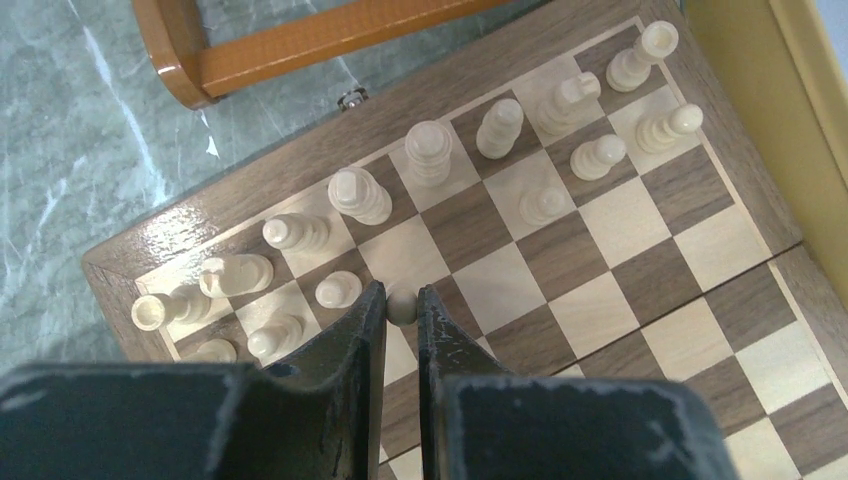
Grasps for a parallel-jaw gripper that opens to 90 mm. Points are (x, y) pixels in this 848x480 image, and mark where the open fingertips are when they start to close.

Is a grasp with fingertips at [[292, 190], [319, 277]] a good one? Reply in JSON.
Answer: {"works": true}

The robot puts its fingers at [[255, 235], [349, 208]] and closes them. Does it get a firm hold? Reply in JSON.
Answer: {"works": false, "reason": "blocked"}

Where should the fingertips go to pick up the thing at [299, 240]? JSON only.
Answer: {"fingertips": [[296, 201], [313, 268]]}

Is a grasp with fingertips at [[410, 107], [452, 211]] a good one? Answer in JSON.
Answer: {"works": true}

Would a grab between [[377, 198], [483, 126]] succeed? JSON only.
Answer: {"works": false, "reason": "blocked"}

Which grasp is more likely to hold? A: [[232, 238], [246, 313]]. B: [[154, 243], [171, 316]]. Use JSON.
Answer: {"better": "A", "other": "misses"}

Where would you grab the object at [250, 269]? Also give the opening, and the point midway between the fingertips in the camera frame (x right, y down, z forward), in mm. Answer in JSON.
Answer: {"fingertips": [[225, 229], [254, 324]], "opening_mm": 42, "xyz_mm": [-77, 14, 180]}

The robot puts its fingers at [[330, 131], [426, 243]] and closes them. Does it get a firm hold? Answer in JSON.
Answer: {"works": true}

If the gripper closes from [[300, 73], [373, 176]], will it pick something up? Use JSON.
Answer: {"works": false, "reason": "finger_hits_object"}

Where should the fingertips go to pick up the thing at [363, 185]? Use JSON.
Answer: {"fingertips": [[325, 147], [397, 254]]}

